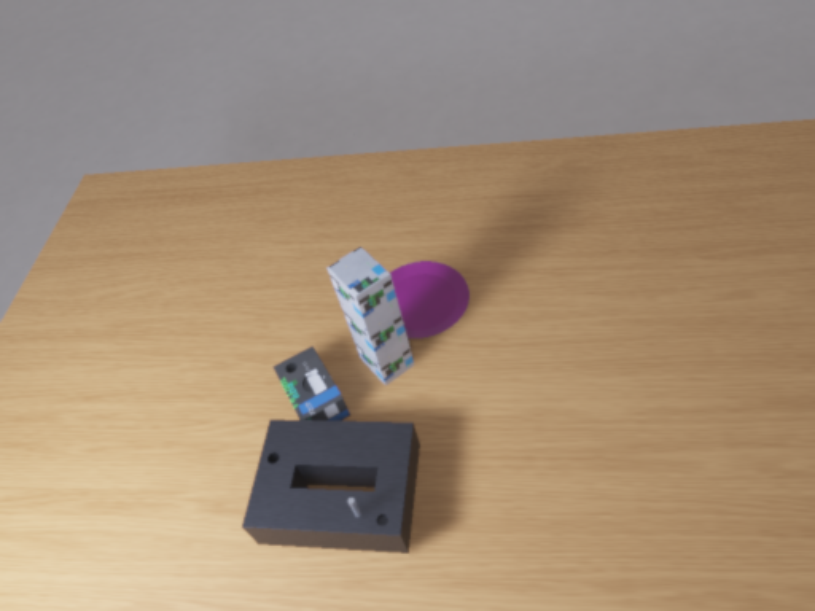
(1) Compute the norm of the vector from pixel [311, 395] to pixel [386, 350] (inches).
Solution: 4
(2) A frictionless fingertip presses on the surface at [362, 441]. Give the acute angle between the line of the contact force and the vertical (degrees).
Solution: 0
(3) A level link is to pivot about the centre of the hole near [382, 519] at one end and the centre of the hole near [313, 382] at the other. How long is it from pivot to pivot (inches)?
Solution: 8
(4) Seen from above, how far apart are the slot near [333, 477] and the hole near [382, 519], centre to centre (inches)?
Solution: 3
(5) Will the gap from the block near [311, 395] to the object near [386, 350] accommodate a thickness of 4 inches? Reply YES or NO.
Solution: NO
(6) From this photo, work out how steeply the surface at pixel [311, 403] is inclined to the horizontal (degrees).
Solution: 1
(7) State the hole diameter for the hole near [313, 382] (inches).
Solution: 1
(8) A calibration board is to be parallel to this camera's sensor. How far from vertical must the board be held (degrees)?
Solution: 50
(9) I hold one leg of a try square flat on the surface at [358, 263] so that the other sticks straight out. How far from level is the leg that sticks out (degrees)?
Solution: 90
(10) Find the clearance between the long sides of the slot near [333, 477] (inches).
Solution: 1
